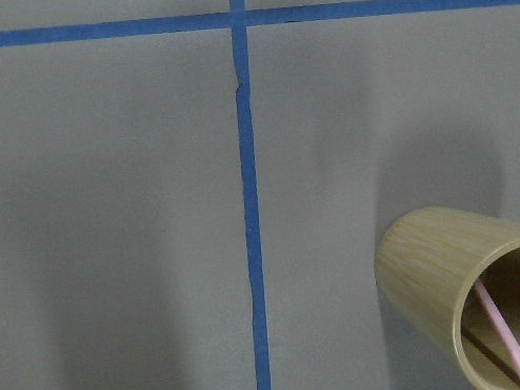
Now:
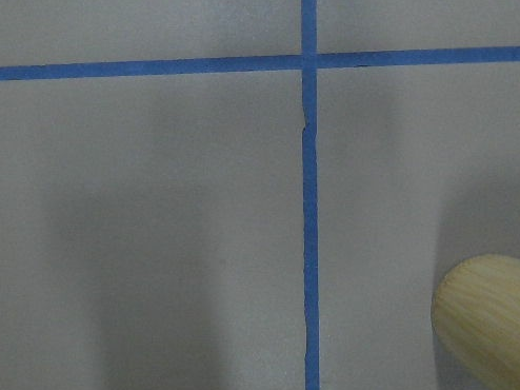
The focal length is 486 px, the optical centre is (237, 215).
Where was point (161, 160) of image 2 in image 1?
[92, 130]
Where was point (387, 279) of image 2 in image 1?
[329, 238]
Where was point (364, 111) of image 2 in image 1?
[297, 68]
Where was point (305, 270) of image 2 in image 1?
[247, 234]
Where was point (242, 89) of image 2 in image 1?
[171, 51]
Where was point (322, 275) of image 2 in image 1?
[264, 238]
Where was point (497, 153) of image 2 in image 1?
[431, 104]
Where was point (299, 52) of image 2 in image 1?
[227, 9]
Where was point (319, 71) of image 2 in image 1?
[249, 28]
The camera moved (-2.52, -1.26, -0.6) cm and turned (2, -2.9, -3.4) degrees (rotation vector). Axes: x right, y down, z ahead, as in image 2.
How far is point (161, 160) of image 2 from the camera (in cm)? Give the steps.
Match in image 1: (92, 130)
Lens distortion: small
With the camera's turn undone = (92, 130) rotated by (-2, 2.9, 3.4) degrees = (124, 141)
Parallax in x = 124 - 161 = -37 px
Pixels from centre = 124 - 237 = -113 px
Depth = (focal length * move right - pixels from centre * move ahead) / parallax = (486 * (-2.52) - (-113) * (-0.6)) / (-37) = (-1224.72 - 67.8) / (-37) = -1292.52 / (-37) = 34.9 cm
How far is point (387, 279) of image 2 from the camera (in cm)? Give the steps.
Match in image 1: (329, 238)
Lens distortion: small
With the camera's turn undone = (329, 238) rotated by (-2, 2.9, 3.4) degrees = (353, 262)
Parallax in x = 353 - 387 = -34 px
Pixels from centre = 353 - 237 = 116 px
Depth = (focal length * move right - pixels from centre * move ahead) / parallax = (486 * (-2.52) - 116 * (-0.6)) / (-34) = (-1224.72 - (-69.6)) / (-34) = -1155.12 / (-34) = 34.0 cm
